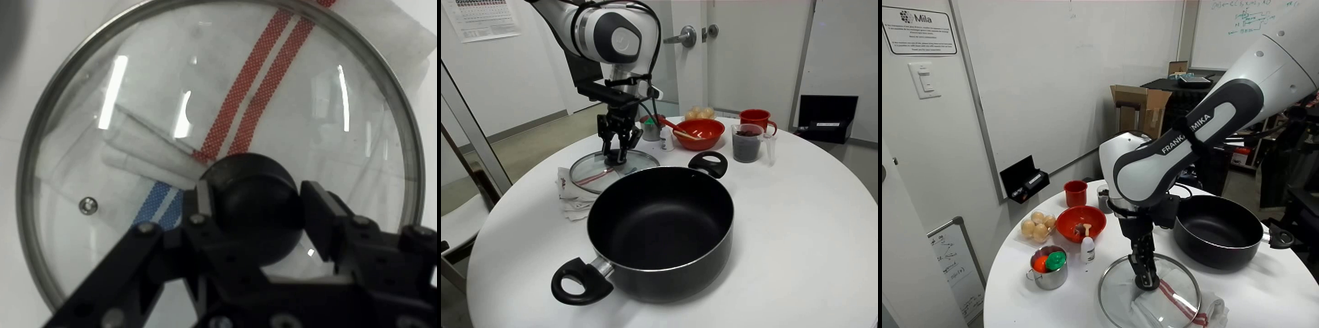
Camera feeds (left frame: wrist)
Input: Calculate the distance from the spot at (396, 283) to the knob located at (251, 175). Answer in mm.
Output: 75 mm
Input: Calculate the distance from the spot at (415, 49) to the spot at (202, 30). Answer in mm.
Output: 125 mm
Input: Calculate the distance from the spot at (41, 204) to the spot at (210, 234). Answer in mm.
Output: 126 mm
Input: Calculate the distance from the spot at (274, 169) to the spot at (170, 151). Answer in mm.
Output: 59 mm
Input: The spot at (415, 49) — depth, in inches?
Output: 8.0 in
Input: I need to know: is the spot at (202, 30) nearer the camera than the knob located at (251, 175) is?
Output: no
